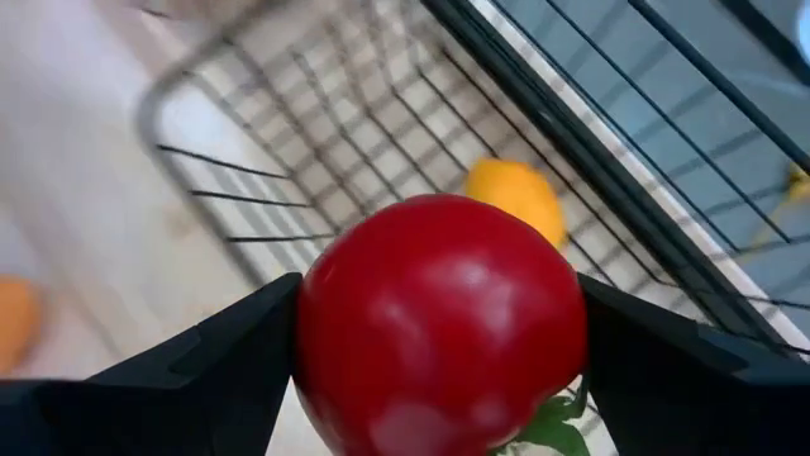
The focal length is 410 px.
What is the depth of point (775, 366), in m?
0.062
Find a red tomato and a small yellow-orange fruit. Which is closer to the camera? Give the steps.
Red tomato: pixel (441, 324), depth ≈ 7.3 cm
Small yellow-orange fruit: pixel (514, 200), depth ≈ 24.7 cm
Depths: 7.3 < 24.7
Answer: red tomato
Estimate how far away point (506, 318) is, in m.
0.074
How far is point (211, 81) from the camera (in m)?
0.325
